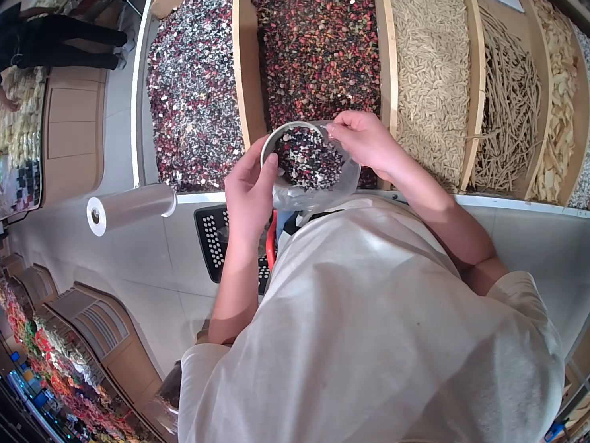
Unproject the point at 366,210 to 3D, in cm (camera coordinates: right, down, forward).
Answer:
(10.6, -1.7, 35.2)

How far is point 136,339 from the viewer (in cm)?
197.1

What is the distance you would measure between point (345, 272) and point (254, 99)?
16.78 inches

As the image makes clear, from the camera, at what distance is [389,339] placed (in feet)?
0.651

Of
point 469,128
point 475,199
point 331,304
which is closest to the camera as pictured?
point 331,304

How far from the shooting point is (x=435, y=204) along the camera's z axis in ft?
1.022

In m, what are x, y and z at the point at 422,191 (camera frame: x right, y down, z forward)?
(0.181, -0.044, 0.312)

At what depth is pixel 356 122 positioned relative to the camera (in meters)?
0.341

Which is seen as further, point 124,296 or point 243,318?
point 124,296

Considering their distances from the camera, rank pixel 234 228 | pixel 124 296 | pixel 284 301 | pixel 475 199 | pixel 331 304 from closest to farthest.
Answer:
1. pixel 331 304
2. pixel 284 301
3. pixel 234 228
4. pixel 475 199
5. pixel 124 296

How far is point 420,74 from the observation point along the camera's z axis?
14.65 inches

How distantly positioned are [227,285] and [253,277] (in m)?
0.045

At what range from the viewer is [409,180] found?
0.314 m

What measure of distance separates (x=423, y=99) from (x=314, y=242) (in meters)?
0.372

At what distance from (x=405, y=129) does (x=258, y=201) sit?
0.369 m

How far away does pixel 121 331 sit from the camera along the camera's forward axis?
1834mm

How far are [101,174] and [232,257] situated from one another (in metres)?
2.067

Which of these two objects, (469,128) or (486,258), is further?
(469,128)

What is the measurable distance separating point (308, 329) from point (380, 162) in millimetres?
237

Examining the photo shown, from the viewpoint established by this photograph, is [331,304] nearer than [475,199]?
Yes

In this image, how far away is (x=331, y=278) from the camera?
27.8 centimetres

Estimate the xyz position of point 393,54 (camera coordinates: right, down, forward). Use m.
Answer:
(0.178, -0.309, 0.345)

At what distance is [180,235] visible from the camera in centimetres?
160.6
